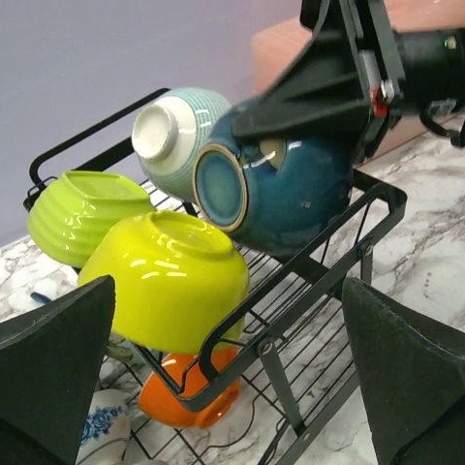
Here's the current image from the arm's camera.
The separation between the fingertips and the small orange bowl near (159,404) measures 0.254 m.
